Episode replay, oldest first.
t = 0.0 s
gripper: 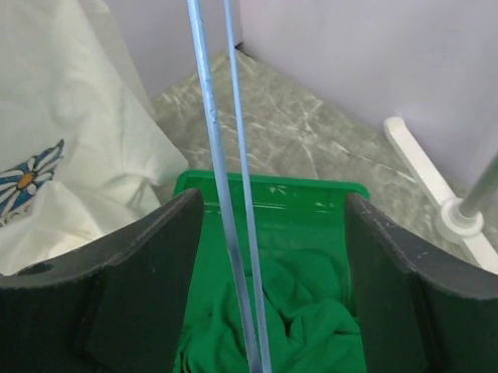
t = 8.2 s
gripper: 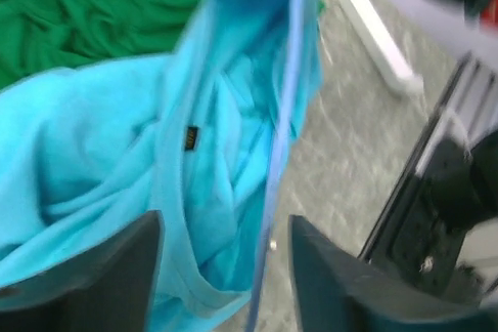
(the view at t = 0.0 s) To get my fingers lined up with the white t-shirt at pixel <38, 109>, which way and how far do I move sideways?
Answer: left: 20.5 cm
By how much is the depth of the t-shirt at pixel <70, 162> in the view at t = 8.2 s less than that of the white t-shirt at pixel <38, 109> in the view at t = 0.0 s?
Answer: 8.9 cm
